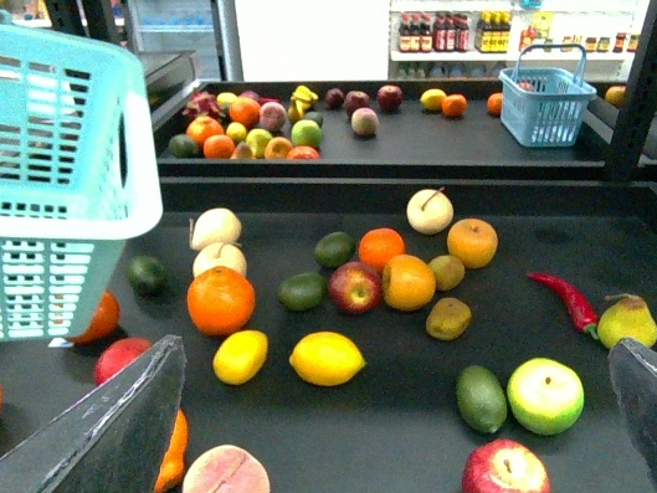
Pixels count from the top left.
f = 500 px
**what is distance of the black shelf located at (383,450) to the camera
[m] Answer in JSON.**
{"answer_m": 0.560}

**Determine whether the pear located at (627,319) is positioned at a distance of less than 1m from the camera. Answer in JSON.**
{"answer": true}

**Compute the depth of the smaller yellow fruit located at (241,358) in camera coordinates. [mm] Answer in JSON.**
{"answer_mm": 638}

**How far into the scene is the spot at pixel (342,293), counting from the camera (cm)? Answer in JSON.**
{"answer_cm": 73.9}

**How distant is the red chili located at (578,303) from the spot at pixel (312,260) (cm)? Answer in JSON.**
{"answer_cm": 44.4}

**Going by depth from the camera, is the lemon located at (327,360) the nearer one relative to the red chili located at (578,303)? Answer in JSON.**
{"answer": true}

